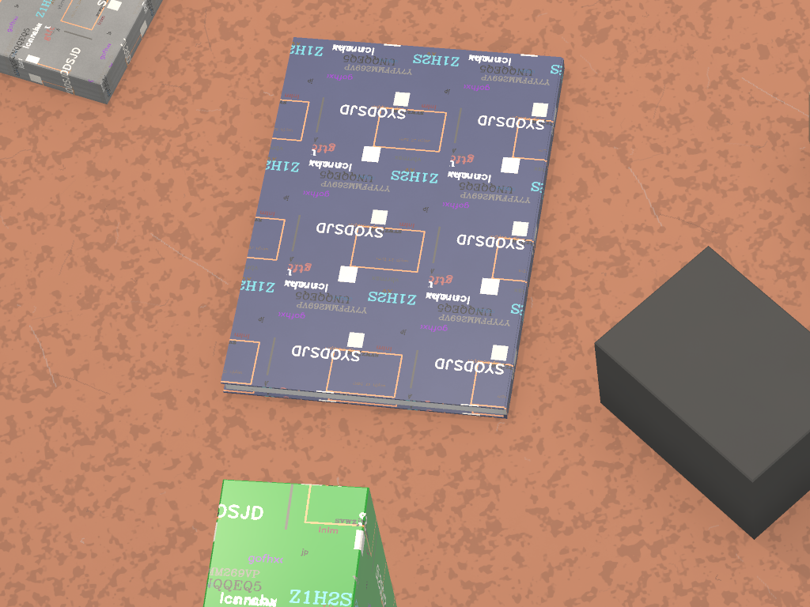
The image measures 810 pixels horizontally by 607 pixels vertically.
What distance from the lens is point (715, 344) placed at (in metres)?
1.806

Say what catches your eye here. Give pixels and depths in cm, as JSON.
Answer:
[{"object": "box", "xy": [716, 388], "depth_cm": 179.3}]

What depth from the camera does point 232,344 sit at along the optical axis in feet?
6.233

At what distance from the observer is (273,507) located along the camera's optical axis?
5.311ft

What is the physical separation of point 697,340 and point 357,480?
0.657 feet

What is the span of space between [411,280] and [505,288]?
5.2cm

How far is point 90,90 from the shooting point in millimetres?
1995

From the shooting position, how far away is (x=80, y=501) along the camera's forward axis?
187.2 centimetres

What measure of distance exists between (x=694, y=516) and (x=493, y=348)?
0.480ft

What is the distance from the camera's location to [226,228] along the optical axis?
76.83 inches

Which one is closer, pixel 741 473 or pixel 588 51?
pixel 741 473

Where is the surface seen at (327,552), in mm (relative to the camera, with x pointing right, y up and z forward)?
(-36, -115, 1604)

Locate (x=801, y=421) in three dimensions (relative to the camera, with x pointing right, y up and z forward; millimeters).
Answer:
(203, -60, 1778)

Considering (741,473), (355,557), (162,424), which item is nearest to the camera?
(355,557)

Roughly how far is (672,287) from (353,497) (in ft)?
0.931

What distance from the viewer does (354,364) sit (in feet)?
6.186

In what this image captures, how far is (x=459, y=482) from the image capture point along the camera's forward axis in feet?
6.085

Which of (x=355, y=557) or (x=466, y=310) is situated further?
(x=466, y=310)
